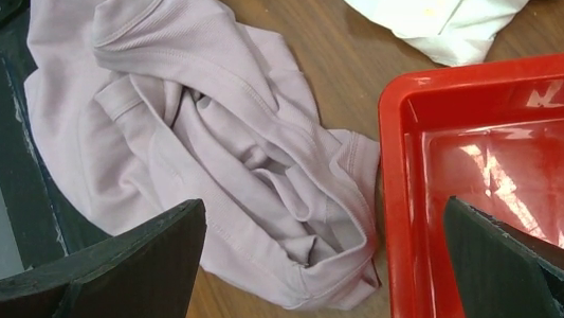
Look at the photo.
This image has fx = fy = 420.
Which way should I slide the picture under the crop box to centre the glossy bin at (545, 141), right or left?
left
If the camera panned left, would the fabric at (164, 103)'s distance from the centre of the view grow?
no
